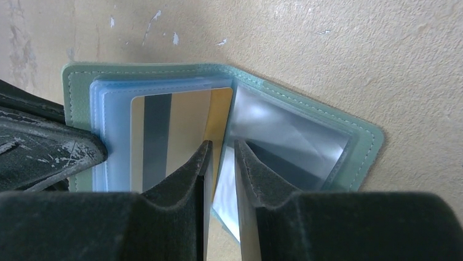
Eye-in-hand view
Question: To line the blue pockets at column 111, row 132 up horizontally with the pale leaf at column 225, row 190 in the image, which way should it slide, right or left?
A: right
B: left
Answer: A: right

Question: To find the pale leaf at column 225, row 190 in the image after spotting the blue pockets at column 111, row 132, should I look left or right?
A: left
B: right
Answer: B: right

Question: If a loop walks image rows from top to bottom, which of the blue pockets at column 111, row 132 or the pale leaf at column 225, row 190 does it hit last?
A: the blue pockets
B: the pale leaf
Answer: B: the pale leaf

